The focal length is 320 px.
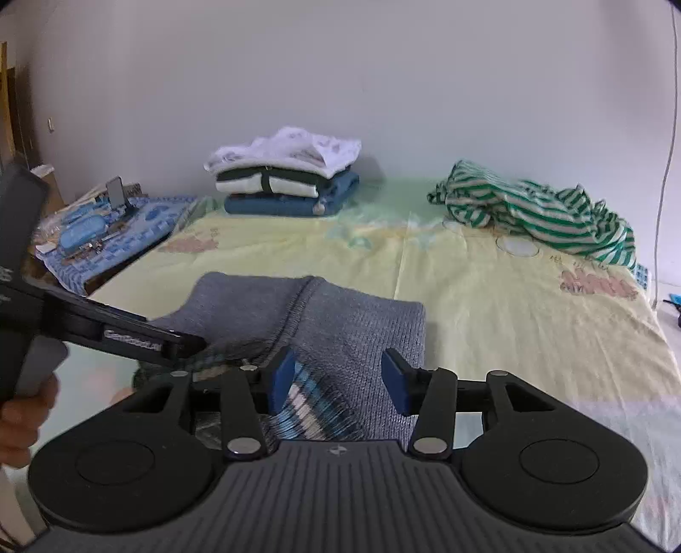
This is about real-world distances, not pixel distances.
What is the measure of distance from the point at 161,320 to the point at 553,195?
24.58 inches

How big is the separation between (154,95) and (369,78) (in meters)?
0.721

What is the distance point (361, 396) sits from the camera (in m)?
0.184

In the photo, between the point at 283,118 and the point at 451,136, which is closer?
the point at 451,136

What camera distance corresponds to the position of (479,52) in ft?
1.548

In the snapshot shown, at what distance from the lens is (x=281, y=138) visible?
1.933ft

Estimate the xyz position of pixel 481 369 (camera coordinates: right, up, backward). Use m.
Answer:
(0.121, -0.079, -0.245)

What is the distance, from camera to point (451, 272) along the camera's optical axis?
0.374 metres

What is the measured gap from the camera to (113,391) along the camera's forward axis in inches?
9.62

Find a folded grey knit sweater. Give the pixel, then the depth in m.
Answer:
(341,323), 0.225 m

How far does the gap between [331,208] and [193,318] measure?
0.365 metres

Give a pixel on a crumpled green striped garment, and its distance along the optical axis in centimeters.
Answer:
(532, 209), 41.8 centimeters

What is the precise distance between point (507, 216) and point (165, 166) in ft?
3.372

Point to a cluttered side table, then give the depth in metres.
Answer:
(107, 238), 0.652 metres

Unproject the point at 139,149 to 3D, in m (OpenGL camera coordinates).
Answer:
(-0.733, 0.467, -0.930)

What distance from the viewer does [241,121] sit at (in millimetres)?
747

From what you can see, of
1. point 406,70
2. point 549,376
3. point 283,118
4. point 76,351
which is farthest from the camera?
point 283,118

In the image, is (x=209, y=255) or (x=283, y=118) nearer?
(x=209, y=255)

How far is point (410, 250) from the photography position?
43.1 centimetres

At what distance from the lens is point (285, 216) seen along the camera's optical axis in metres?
0.570
